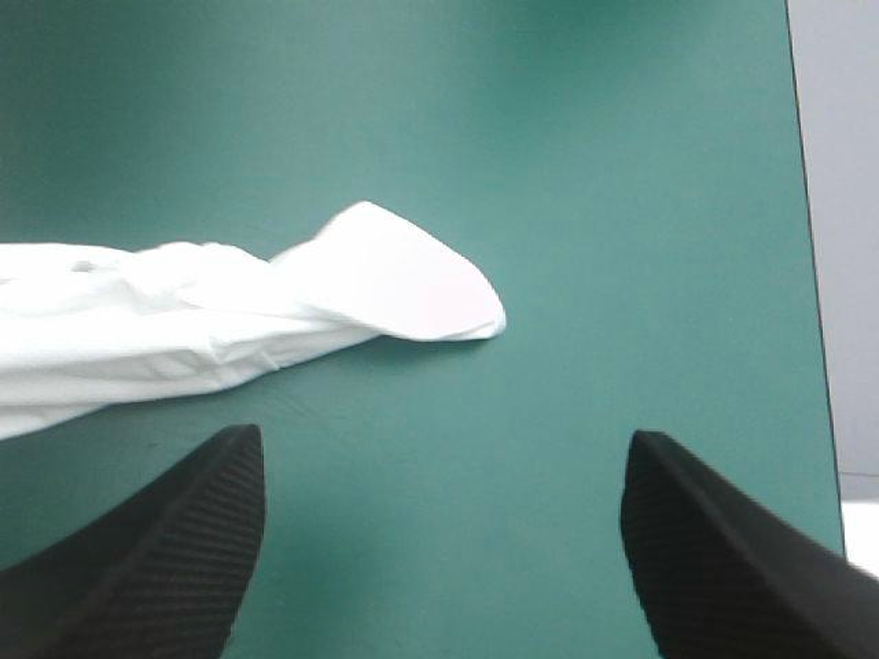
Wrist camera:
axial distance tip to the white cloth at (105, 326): 9 inches.
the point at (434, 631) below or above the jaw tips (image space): Below.
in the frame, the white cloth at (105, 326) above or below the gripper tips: Above.
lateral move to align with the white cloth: Left by 7 inches.
